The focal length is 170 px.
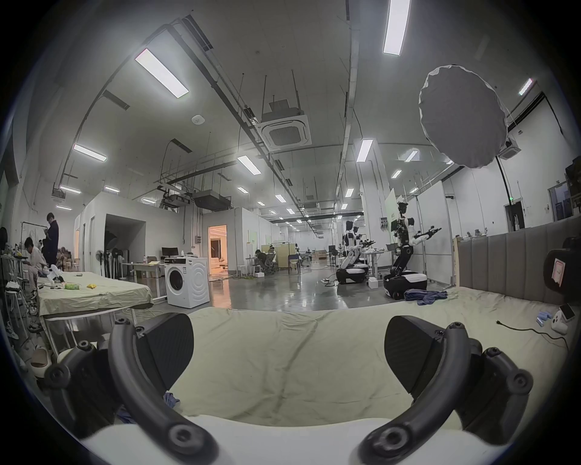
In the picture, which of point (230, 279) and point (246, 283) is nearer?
point (246, 283)

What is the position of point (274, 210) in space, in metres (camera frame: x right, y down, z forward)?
(-0.863, -1.172, 8.888)

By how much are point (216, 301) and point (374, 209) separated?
238.54 inches

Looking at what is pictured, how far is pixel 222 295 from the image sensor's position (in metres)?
3.606

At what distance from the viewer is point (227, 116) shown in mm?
4530

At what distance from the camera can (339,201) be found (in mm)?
8541

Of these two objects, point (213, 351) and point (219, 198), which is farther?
point (219, 198)

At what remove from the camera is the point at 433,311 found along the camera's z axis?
2.129 ft

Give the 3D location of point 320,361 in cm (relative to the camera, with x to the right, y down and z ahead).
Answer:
(10.3, 43.4, 47.5)

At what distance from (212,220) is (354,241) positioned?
21.953 ft

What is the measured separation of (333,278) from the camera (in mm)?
4711

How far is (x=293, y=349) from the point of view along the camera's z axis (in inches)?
22.37

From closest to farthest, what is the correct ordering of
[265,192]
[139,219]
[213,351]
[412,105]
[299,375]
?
[299,375]
[213,351]
[412,105]
[139,219]
[265,192]

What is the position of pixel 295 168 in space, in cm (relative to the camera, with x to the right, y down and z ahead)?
(22.8, -319.6, 809.1)

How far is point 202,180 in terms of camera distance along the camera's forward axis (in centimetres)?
781.4

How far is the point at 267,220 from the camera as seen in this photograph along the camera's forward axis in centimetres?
909.3

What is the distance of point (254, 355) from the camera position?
52.7cm

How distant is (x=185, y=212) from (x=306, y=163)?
21.210 ft

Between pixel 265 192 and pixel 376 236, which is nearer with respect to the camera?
pixel 376 236

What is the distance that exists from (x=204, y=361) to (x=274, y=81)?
5.551 meters

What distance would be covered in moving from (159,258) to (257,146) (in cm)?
604.5

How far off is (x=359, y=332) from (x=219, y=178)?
897.5 cm

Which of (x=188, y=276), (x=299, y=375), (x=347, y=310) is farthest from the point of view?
(x=188, y=276)
